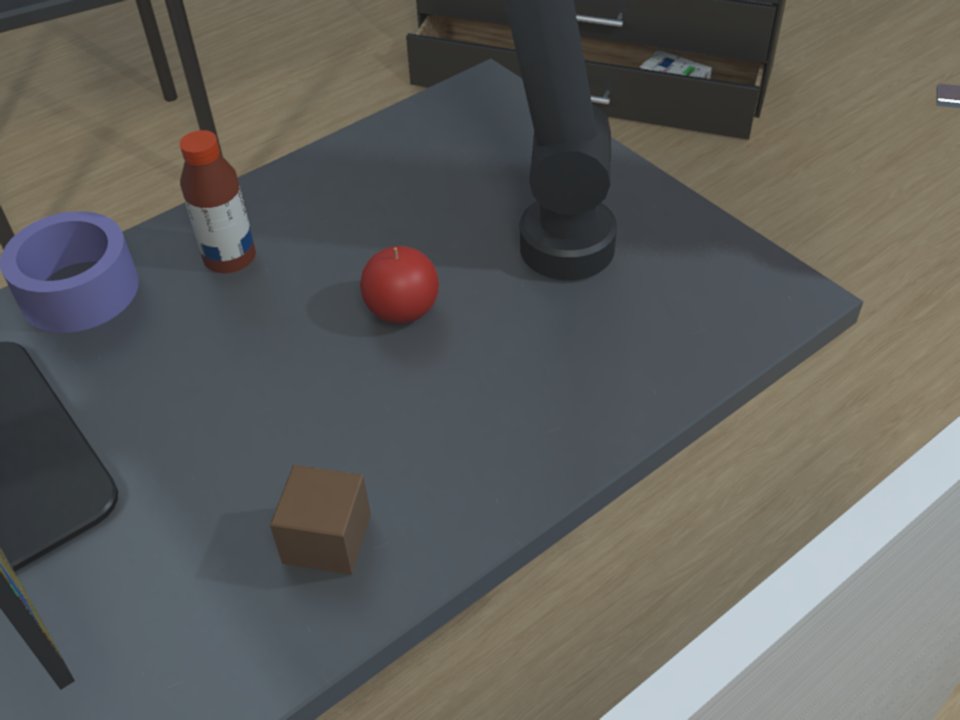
What depth would a depth sensor at the camera report for pixel 3,271, in cm?
87.6 cm

how far is it the cube at 321,519 to pixel 3,271
(in cm)
38.5 cm

Tell me how far into the scene the bottle at 215,204 sits, measured from the camera. (in cm)
88.1 cm

What distance is there between pixel 44,439 and the bottle at 215,204, in cm?
23.4 cm

Please determine whether pixel 137,134 is closer to the camera than the cube at 321,519. (Y/N)
N

What's the distance to pixel 812,247 from the camera position, in cm?
183.6 cm

Estimate the camera's range to pixel 330,110. (in cm)
215.6 cm

